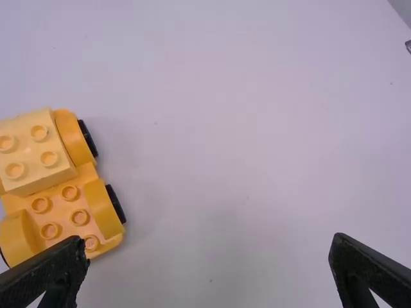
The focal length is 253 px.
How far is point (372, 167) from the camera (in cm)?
22.9
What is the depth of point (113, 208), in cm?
14.1
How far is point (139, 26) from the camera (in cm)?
22.1
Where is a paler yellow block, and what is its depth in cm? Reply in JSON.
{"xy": [35, 151], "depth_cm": 13.3}
